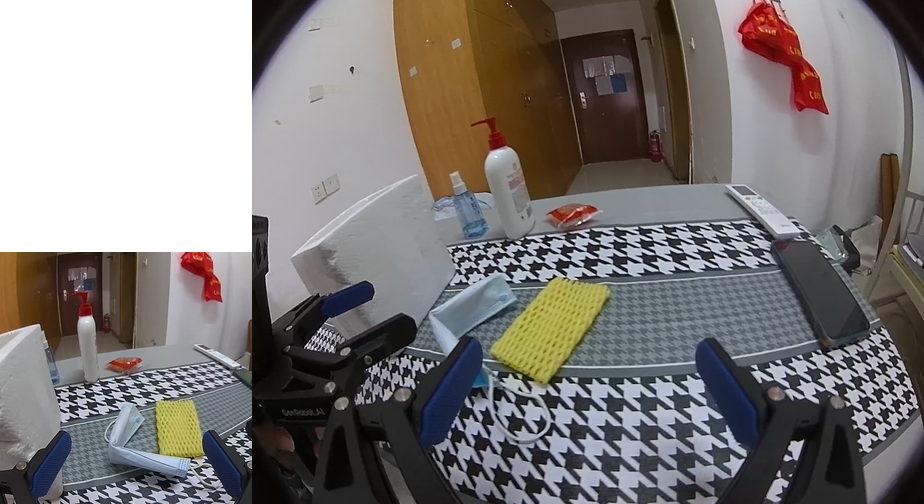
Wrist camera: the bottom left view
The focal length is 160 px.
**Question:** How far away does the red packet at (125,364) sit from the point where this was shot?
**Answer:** Depth: 0.386 m.

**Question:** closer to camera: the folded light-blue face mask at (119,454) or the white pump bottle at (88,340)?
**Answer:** I'd say the folded light-blue face mask.

